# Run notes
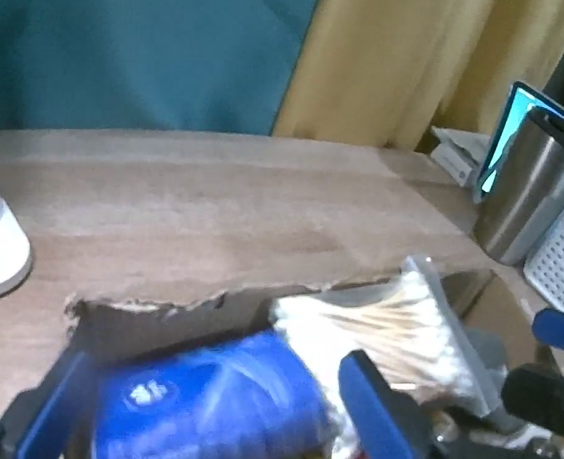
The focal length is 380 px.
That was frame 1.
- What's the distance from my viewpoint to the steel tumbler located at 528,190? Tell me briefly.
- 32.2 cm, roughly.
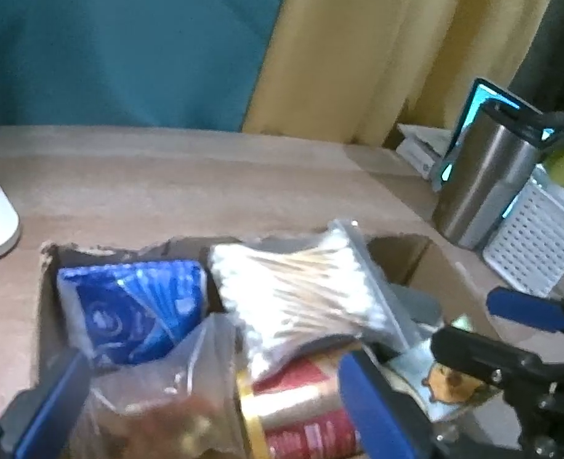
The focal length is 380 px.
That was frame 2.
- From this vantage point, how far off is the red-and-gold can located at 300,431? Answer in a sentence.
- It's roughly 13.5 cm from the lens.
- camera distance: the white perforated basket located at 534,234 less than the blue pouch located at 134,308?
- no
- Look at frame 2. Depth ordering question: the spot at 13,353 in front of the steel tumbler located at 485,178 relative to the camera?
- yes
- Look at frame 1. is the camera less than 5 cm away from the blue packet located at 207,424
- no
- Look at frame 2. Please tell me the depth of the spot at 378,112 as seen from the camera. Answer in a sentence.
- It's about 52.3 cm away.
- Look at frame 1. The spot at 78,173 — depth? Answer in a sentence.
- That's 28.4 cm.
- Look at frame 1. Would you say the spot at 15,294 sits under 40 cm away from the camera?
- yes
